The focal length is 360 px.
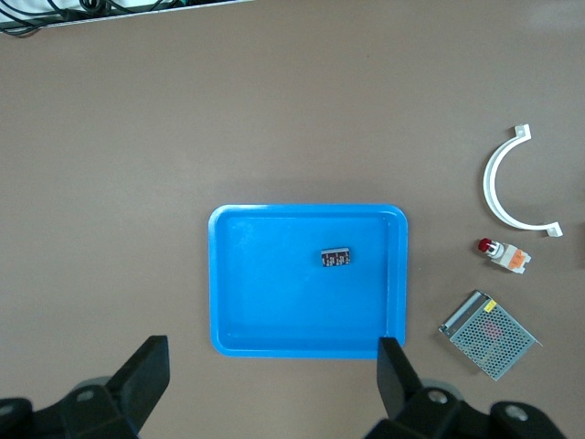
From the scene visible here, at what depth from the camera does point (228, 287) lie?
62.8 cm

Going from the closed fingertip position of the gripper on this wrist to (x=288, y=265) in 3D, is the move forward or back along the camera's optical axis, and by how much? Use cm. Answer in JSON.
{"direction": "forward", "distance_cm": 46.0}

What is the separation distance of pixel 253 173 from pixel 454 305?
1.392 feet

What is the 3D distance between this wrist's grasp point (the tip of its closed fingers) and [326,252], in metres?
0.440

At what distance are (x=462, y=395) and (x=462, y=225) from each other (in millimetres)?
308

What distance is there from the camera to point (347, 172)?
2.015ft

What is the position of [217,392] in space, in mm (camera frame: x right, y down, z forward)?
(-143, 309, 643)

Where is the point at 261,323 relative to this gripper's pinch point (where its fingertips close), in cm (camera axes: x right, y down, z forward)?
(-4.9, 11.6, 46.7)

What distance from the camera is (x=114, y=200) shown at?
2.050 ft

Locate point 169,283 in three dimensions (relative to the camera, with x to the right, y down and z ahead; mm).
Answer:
(-225, 108, 632)

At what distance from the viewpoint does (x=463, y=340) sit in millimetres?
592

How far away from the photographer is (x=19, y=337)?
2.113ft

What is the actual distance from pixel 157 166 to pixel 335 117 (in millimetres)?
321

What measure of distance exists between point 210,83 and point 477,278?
1.893 feet

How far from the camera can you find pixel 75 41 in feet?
1.998

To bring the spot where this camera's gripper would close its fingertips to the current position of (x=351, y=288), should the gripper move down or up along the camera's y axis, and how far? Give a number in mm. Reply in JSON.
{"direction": "down", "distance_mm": 52}

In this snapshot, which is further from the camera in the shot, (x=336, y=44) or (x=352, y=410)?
(x=352, y=410)

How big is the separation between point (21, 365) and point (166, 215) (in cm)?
39.1

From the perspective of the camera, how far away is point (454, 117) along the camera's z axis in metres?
0.605

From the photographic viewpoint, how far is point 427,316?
62.7 centimetres

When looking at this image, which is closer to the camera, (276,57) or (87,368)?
(276,57)

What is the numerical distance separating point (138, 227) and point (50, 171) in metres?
0.185

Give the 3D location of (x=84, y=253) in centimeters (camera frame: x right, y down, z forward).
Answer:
(-37.9, 5.5, 63.2)

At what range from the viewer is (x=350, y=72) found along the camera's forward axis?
60.3 centimetres

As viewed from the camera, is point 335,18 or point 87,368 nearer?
point 335,18
